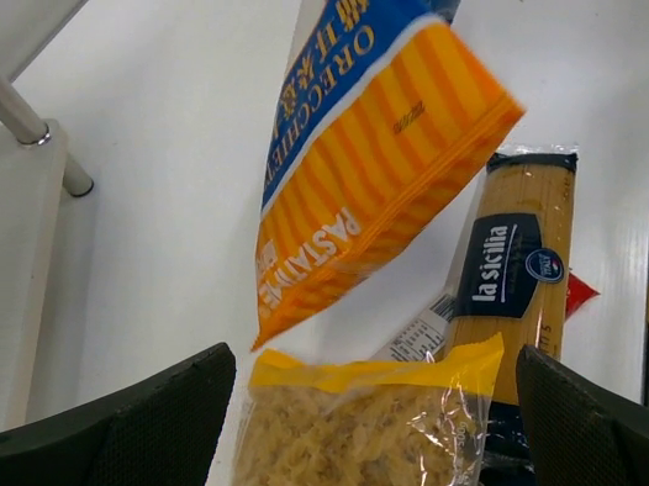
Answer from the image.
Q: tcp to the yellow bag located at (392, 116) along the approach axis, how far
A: 0.098 meters
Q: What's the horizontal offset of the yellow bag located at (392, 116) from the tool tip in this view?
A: right by 0.006 meters
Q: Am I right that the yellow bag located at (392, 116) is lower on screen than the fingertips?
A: no
